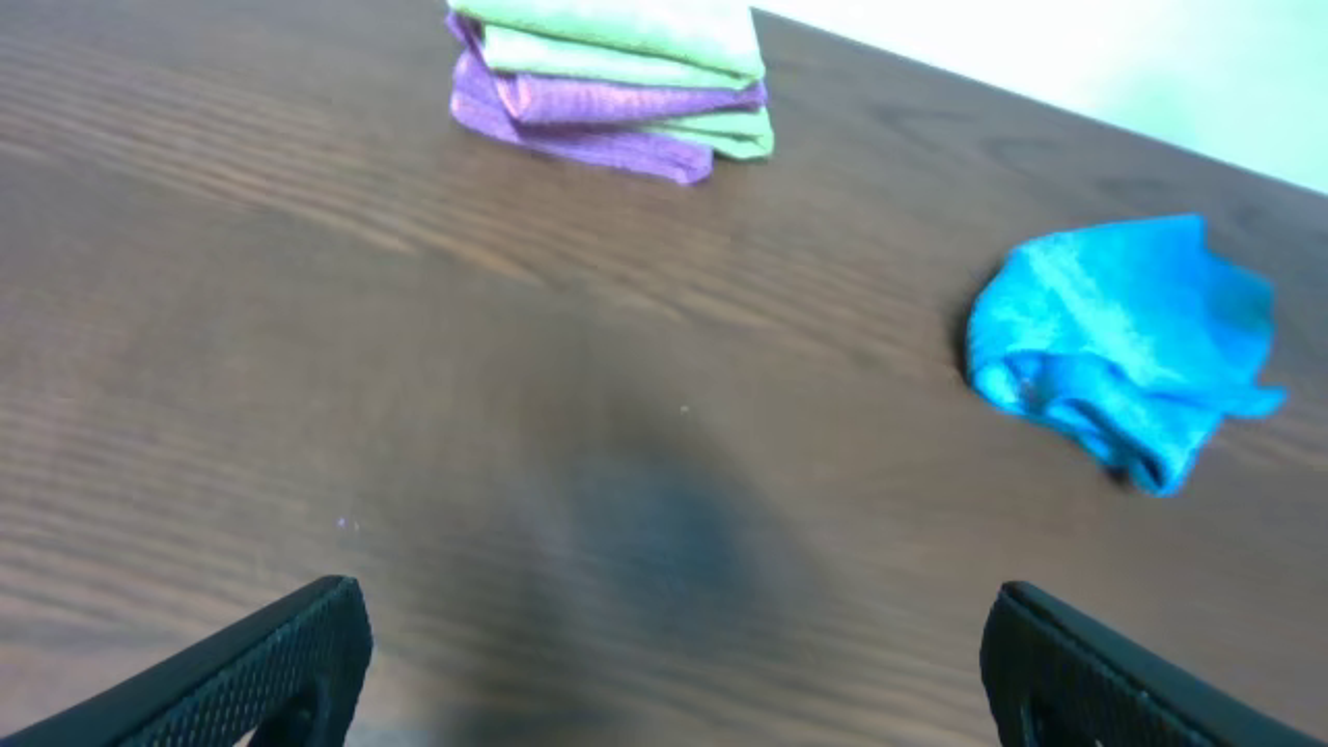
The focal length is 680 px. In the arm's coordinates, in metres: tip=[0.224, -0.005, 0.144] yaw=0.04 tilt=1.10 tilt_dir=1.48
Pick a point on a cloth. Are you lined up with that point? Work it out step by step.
Cloth: at (1123, 322)
Where the gripper would land if lowered straight down: below the image
Error right in the image: about 0.318 m
Error up in the image: about 0.235 m
Image right, in the arm's axes = (cos(yaw), sin(yaw)) = (cos(0.04), sin(0.04)) = (0.999, 0.040)
Image up, in the arm's axes = (-sin(yaw), cos(yaw)) = (-0.040, 0.999)
Move = error right * image right + error up * image up = 0.318 * (0.999, 0.040) + 0.235 * (-0.040, 0.999) = (0.308, 0.247) m
New position = tip + move = (0.224, -0.005) + (0.308, 0.247) = (0.532, 0.242) m
Distance to move = sqrt(0.308^2 + 0.247^2) = 0.395 m
Lined up (within 0.02 m)? 0.395 >= 0.02, so no
